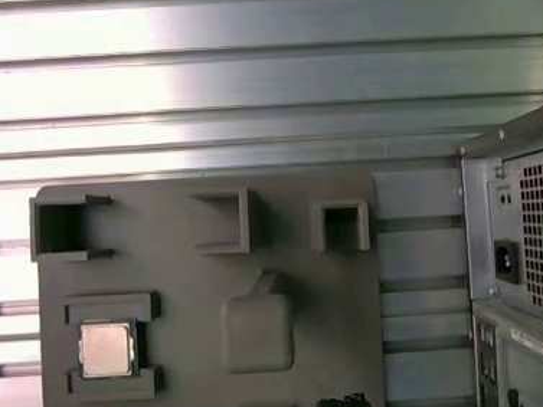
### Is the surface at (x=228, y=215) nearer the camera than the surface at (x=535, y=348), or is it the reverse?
surface at (x=535, y=348)

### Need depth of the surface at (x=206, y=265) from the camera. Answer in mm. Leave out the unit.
372

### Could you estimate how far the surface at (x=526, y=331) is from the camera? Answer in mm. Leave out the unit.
273

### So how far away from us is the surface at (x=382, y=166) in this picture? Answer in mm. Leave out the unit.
374

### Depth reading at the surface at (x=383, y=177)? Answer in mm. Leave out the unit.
374

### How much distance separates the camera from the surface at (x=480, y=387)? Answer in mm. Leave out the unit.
355

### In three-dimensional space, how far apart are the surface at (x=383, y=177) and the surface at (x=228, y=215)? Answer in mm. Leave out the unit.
105

